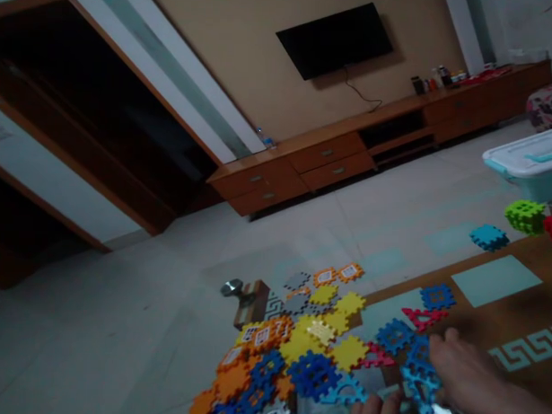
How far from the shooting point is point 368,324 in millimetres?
518

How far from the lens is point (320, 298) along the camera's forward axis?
2.084ft

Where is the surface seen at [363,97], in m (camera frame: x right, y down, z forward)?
(0.632, -1.107, 1.954)

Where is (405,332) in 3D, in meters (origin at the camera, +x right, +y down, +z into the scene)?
(0.203, 0.257, 0.467)

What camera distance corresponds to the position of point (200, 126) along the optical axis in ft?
7.134

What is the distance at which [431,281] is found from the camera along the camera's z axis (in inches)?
36.18

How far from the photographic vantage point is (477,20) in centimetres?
154.4

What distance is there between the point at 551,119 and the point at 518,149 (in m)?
0.641

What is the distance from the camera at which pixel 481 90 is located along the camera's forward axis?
1499mm

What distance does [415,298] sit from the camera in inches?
19.92

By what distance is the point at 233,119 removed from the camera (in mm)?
2133

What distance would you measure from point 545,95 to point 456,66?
1.519 meters

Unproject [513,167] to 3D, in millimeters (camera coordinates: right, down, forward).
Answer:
(497, -99, 489)

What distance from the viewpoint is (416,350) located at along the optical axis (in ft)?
1.443

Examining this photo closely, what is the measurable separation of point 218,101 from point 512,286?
2.157 metres
